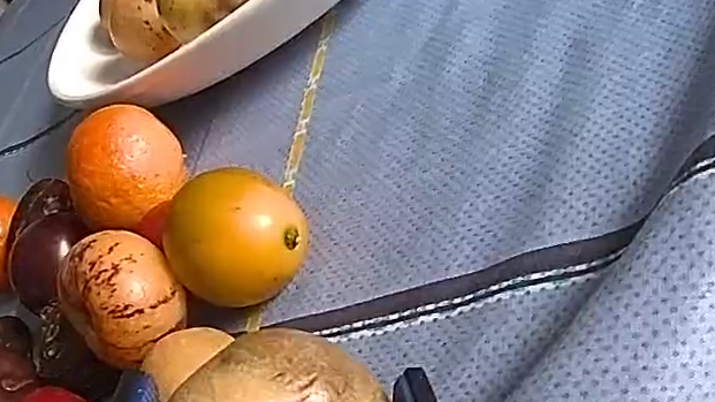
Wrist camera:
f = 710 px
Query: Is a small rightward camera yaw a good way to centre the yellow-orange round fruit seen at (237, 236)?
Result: No.
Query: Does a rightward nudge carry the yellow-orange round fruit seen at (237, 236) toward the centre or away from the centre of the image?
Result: Toward the centre.
